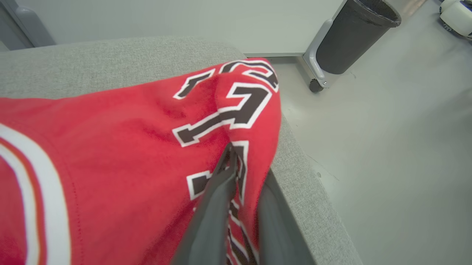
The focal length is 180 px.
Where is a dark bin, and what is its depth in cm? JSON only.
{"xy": [366, 17], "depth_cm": 63.4}
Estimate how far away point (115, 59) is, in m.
0.23
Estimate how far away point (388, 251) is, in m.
0.46
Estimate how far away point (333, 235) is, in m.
0.19
